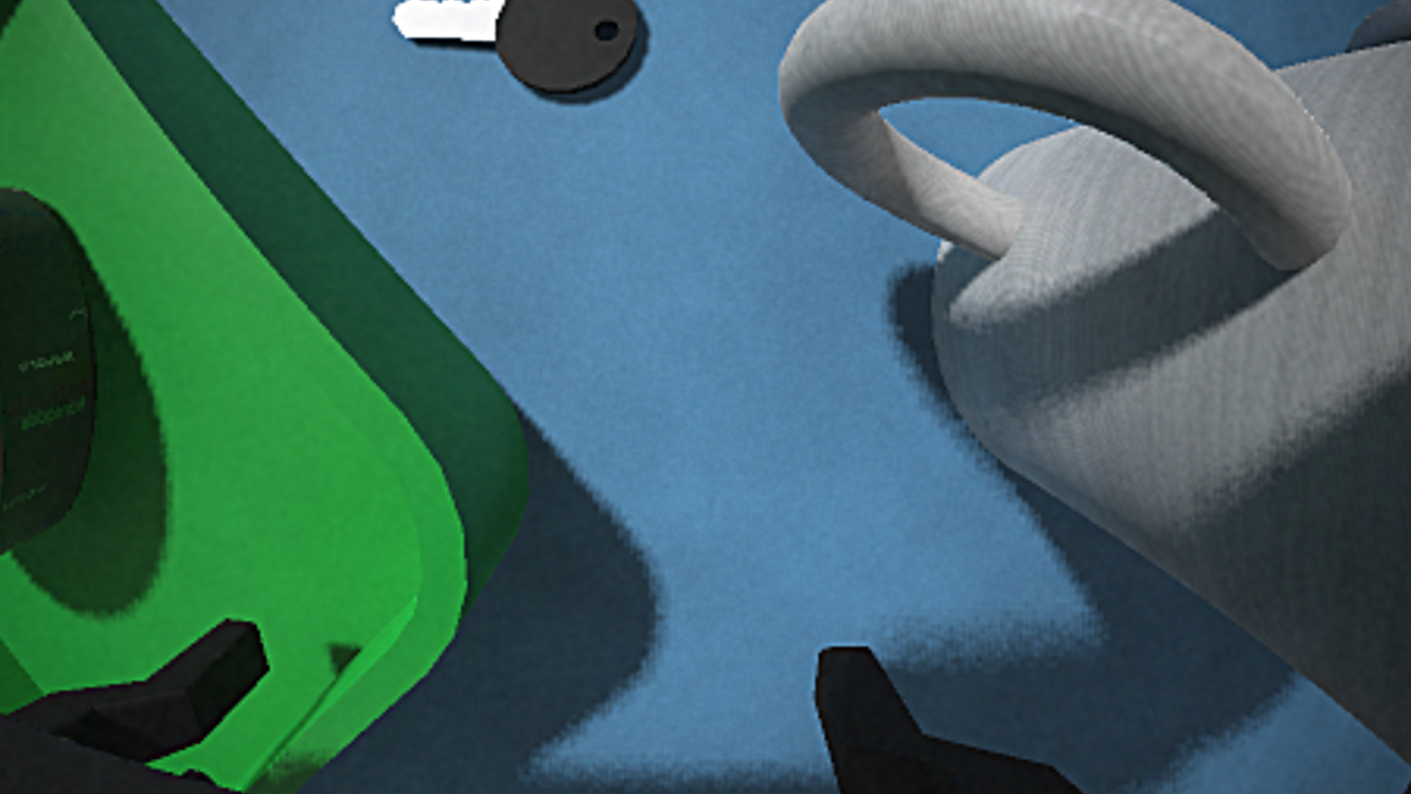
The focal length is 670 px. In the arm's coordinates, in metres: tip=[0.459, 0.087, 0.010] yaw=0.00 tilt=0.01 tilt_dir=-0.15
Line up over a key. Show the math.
Key: pixel (540, 26)
Spot straight below the gripper: (539, 607)
Gap right in the image ≈ 0.004 m
Gap up in the image ≈ 0.102 m
Image right, in the arm's axes = (cos(yaw), sin(yaw)) = (cos(0.00), sin(0.00)) = (1.000, 0.000)
Image up, in the arm's axes = (-sin(yaw), cos(yaw)) = (0.000, 1.000)
Move = gap right * image right + gap up * image up = 0.004 * (1.000, 0.000) + 0.102 * (0.000, 1.000) = (0.004, 0.102) m
Target = tip + move = (0.459, 0.087) + (0.004, 0.102) = (0.463, 0.189) m
Distance to move = sqrt(0.004^2 + 0.102^2) = 0.102 m
Lined up to begin with (within 0.02 m)? 0.102 >= 0.02, so no
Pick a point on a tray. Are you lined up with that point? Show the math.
Tray: pixel (177, 365)
Spot straight below the gripper: (539, 607)
Gap right in the image ≈ -0.072 m
Gap up in the image ≈ 0.049 m
Image right, in the arm's axes = (cos(yaw), sin(yaw)) = (cos(0.00), sin(0.00)) = (1.000, 0.000)
Image up, in the arm's axes = (-sin(yaw), cos(yaw)) = (0.000, 1.000)
Move = gap right * image right + gap up * image up = -0.072 * (1.000, 0.000) + 0.049 * (0.000, 1.000) = (-0.072, 0.049) m
Target = tip + move = (0.459, 0.087) + (-0.072, 0.049) = (0.387, 0.136) m
Distance to move = sqrt((-0.072)^2 + 0.049^2) = 0.087 m
Lined up (within 0.02 m)? 0.087 >= 0.02, so no
